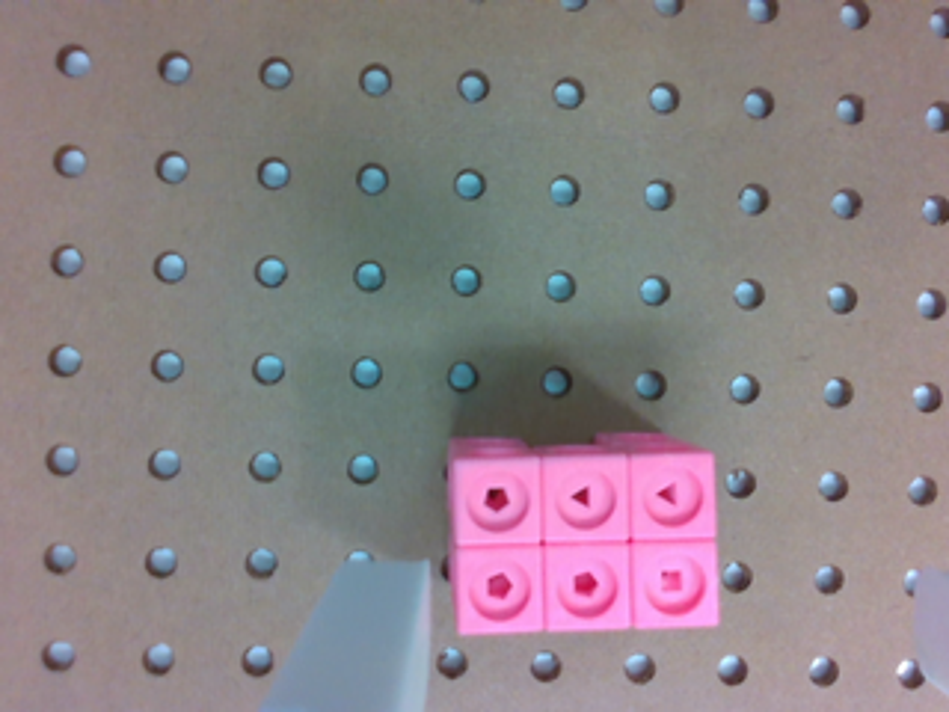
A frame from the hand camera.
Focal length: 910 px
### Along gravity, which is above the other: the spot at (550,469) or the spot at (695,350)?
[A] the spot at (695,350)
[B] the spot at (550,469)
[B] the spot at (550,469)

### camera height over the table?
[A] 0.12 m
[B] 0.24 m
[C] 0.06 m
[B] 0.24 m

